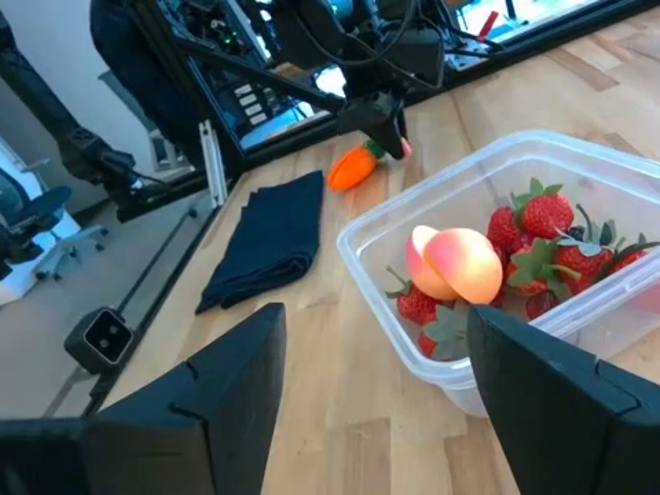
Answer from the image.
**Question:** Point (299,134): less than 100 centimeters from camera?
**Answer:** Yes.

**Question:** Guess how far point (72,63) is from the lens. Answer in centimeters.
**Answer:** 349.6 centimeters.

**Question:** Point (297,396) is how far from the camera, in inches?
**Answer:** 12.4 inches.

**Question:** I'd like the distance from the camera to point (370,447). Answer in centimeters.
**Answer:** 25.7 centimeters.

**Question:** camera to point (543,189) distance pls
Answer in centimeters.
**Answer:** 28.7 centimeters.

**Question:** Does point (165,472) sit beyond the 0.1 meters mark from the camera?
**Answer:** No.

